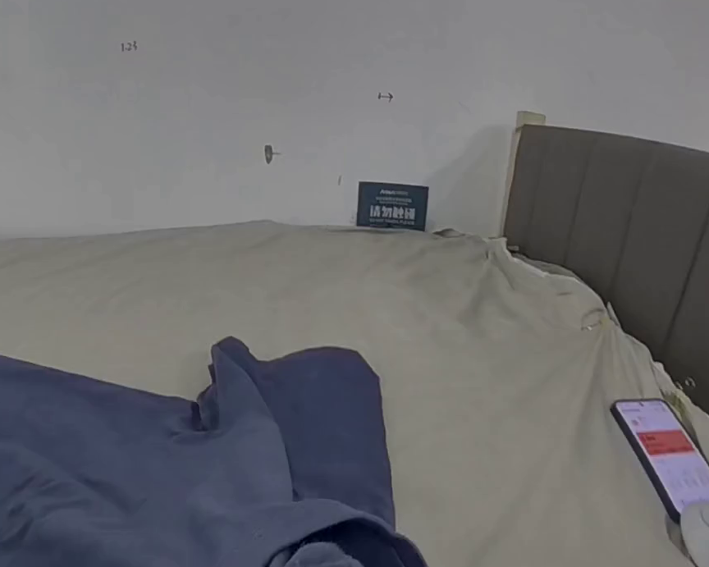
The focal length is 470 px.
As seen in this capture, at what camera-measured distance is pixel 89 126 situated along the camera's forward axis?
3.315 ft

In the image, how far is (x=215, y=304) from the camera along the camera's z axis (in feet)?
2.05

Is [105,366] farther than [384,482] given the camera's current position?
Yes

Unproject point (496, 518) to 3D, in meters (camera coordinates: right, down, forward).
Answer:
(0.111, 0.169, 0.310)

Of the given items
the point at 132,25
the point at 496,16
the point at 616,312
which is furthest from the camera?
the point at 496,16

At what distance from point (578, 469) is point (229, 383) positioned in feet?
1.06

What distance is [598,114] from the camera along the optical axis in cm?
116.1

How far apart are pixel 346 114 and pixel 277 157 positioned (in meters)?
0.20

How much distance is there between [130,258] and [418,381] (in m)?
0.61

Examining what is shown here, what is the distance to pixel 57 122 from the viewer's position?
989 millimetres

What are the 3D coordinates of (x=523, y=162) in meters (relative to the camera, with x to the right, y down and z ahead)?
(0.390, -0.290, 1.032)

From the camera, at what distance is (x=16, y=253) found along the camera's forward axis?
2.737 ft

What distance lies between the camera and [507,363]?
52.0 cm

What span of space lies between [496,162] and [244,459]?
107.7 cm

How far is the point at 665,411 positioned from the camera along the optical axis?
441 mm

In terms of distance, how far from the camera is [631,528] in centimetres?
30.4

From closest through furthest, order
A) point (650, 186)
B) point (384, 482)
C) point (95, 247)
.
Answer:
point (384, 482) → point (650, 186) → point (95, 247)

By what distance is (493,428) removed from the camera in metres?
0.41

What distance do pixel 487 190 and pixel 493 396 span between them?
85.4cm

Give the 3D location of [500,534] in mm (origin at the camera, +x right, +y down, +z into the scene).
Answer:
(112, 175, 295)

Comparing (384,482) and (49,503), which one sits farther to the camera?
(384,482)

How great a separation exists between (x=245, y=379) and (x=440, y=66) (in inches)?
38.70

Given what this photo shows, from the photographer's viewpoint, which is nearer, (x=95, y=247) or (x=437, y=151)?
(x=95, y=247)
